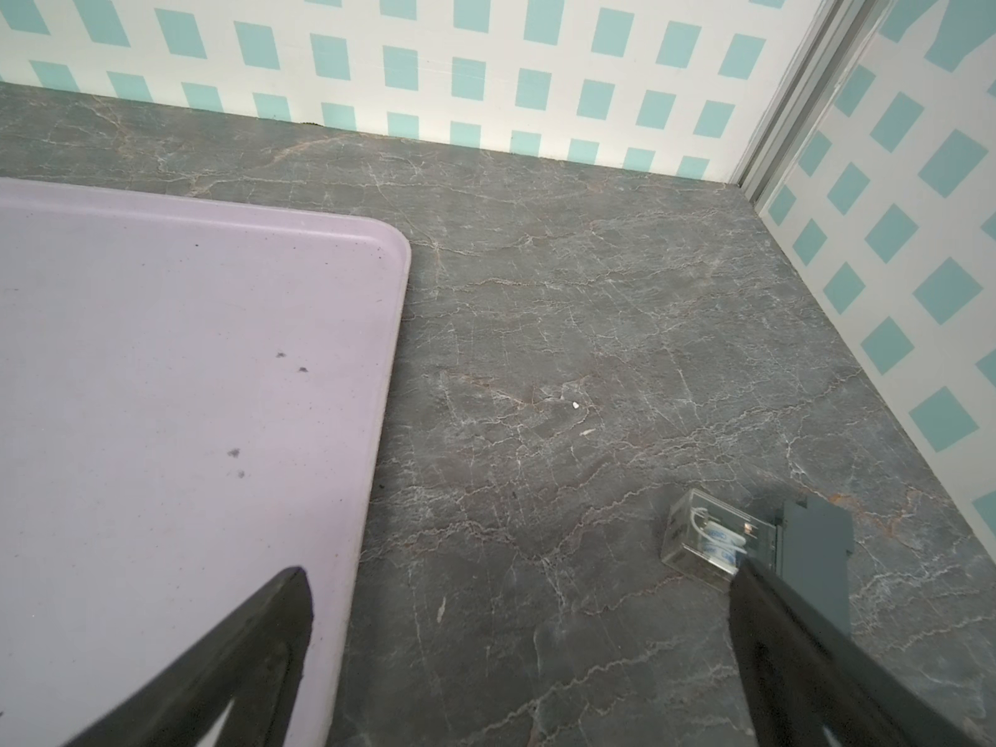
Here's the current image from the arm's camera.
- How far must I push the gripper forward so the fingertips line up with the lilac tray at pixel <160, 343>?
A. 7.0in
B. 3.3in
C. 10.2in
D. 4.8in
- D
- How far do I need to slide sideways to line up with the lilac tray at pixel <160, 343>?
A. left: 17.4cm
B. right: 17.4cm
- A
